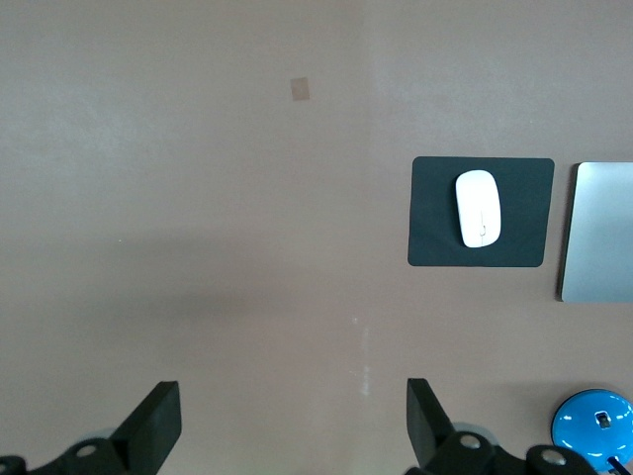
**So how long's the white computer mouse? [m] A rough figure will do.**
0.11 m.

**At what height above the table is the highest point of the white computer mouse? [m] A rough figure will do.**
0.02 m.

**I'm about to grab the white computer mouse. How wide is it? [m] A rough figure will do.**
0.06 m.

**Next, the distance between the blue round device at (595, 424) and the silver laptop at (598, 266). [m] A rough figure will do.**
0.25 m.

